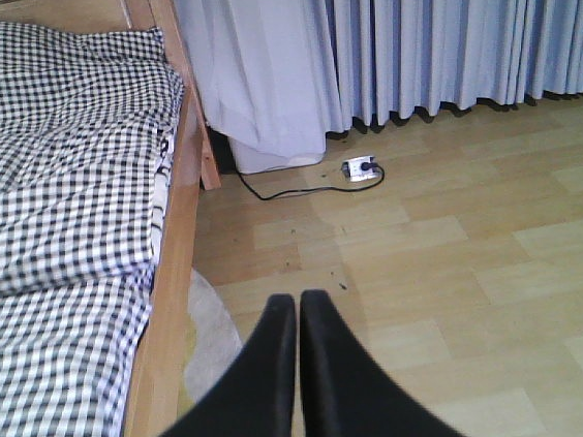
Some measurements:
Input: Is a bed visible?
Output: Yes
